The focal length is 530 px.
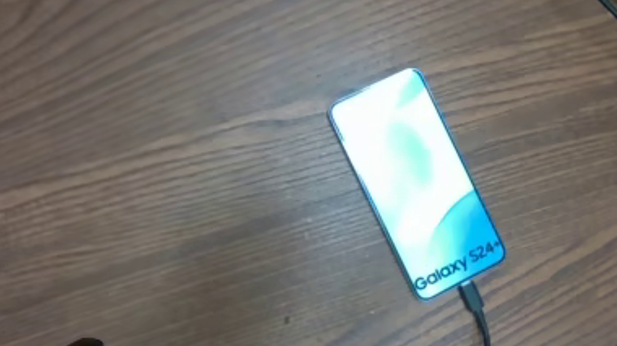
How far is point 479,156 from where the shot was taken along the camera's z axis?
0.388 meters

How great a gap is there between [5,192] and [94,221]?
0.061m

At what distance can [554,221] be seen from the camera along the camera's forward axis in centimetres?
38.6

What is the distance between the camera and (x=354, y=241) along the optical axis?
38.0 cm

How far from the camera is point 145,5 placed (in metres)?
0.390

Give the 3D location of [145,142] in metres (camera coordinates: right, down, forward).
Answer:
(-0.111, -0.021, 0.382)

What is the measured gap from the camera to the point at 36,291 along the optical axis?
37.2 centimetres

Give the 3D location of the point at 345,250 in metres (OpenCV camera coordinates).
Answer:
(0.027, 0.056, 0.380)

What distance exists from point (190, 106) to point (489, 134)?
220 mm

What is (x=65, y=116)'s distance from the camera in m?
0.382

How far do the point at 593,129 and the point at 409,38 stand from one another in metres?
0.162

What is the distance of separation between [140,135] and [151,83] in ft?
0.123

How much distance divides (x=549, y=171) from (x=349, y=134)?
6.23 inches

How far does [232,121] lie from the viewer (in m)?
0.385

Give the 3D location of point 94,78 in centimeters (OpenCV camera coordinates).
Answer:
(-14.6, -6.5, 38.5)

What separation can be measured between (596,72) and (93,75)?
37.7cm

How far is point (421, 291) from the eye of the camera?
0.372 meters

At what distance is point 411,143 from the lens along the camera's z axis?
0.380 m
